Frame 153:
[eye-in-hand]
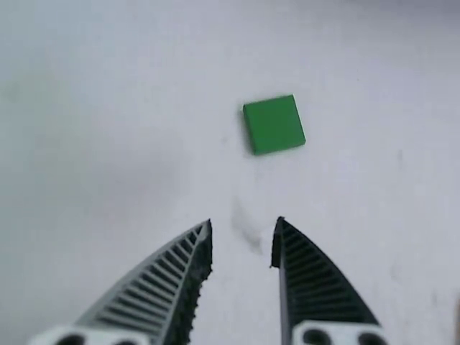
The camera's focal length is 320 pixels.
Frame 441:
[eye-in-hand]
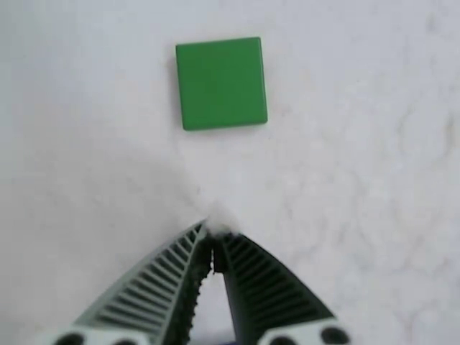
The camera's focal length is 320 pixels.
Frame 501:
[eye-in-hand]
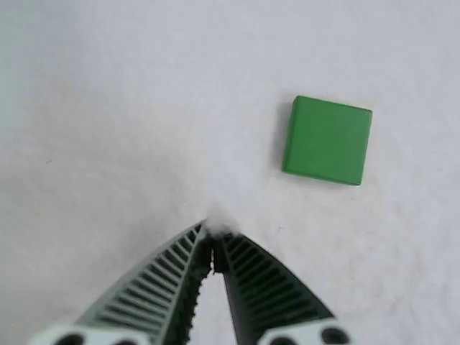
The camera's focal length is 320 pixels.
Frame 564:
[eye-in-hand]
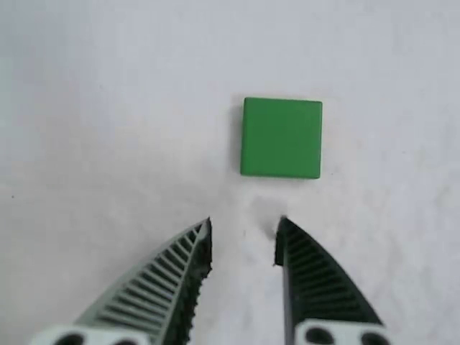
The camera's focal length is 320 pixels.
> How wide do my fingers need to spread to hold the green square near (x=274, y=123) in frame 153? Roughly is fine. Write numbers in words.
four centimetres
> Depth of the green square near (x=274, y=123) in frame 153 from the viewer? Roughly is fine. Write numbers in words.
twenty-two centimetres
